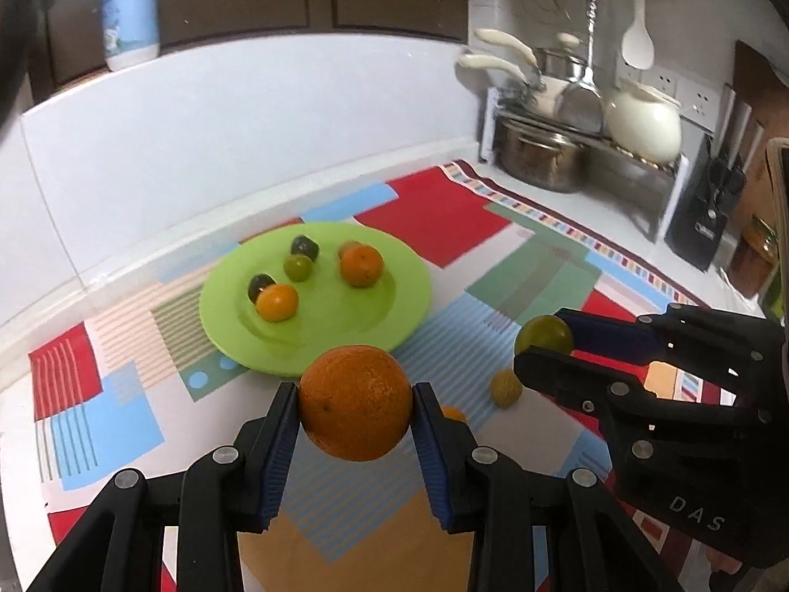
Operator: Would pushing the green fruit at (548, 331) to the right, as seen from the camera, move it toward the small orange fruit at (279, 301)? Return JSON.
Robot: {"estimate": "no"}
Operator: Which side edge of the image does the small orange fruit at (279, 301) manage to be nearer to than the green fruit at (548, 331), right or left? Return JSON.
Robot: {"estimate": "left"}
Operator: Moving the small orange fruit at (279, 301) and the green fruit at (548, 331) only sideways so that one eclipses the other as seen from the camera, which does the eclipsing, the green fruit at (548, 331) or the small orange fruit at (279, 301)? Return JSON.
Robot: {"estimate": "the green fruit"}
